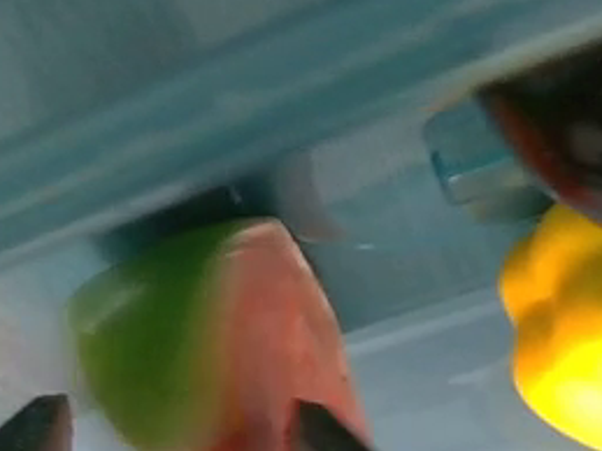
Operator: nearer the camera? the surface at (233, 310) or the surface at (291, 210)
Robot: surface at (233, 310)
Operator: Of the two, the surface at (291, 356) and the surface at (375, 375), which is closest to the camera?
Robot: surface at (291, 356)
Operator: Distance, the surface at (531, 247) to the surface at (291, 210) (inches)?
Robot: 2.1
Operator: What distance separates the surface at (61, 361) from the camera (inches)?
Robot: 9.9
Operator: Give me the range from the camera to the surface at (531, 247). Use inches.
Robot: 7.8
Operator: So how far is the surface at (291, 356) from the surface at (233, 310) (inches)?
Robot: 0.7
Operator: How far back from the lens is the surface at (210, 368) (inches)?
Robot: 5.5
